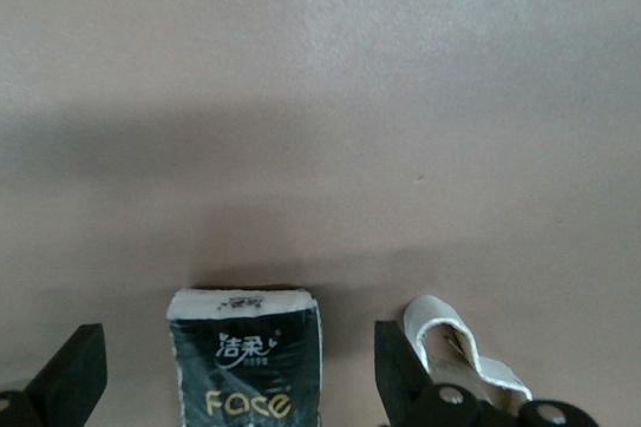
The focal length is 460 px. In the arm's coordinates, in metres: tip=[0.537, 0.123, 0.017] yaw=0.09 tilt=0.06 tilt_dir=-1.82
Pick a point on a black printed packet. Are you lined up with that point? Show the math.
Black printed packet: pixel (244, 375)
Spot straight below the gripper: (240, 330)
Offset right in the picture ≈ 0.002 m
Offset up in the picture ≈ -0.011 m
Picture right, in the arm's axes = (cos(yaw), sin(yaw)) = (cos(0.09), sin(0.09)) = (0.996, 0.090)
Picture up, in the arm's axes = (-sin(yaw), cos(yaw)) = (-0.090, 0.996)
Move = offset right × picture right + offset up × picture up = 0.002 × (0.996, 0.090) + (-0.011) × (-0.090, 0.996) = (0.003, -0.011) m
Goal = tip + move = (0.537, 0.123) + (0.003, -0.011) = (0.540, 0.112) m
Distance to move = √(0.003² + (-0.011)²) = 0.011 m
Lined up (within 0.02 m)? 0.011 < 0.02, so yes
